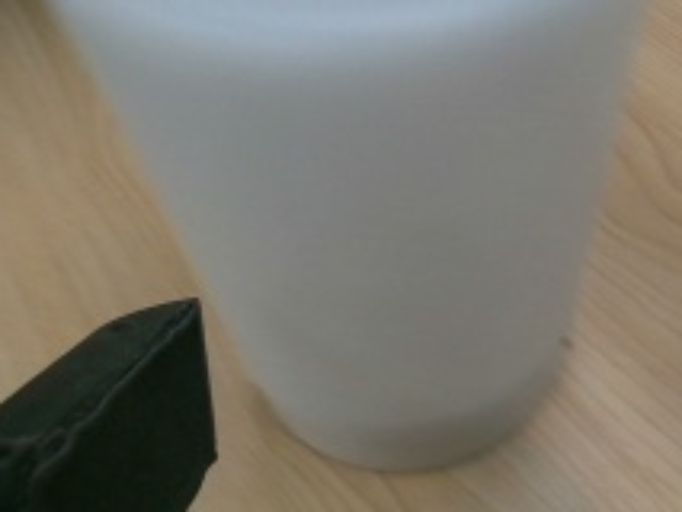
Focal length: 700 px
Q1. How far away from the viewer does the spot at pixel (27, 97) sit?
A1. 26.8 cm

Q2. am i right that the spot at pixel (603, 347) is further from camera than the roll seen at (363, 200)
Return a boolean.
A2. True

Q3. Tell me how far into the scene the spot at pixel (533, 385) sits, measured from the camera.
A3. 15.7 cm

Q4. Which is at less depth: the spot at pixel (212, 68) or the spot at pixel (113, 283)?
A4. The spot at pixel (212, 68)

